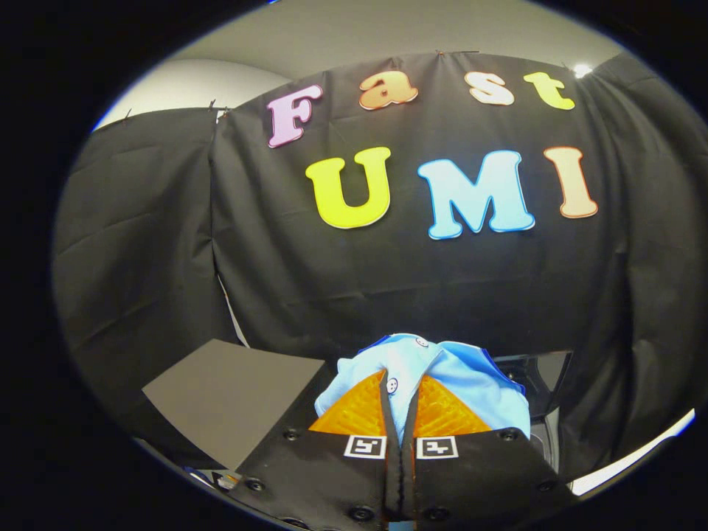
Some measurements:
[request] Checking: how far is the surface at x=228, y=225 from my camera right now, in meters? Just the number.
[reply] 0.913
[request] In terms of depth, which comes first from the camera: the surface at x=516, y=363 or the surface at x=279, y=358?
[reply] surface at x=516, y=363
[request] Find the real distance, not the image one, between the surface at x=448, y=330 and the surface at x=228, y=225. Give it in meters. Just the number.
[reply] 0.988
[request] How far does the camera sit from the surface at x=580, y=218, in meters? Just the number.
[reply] 0.521
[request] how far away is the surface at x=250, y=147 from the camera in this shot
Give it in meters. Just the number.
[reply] 0.856
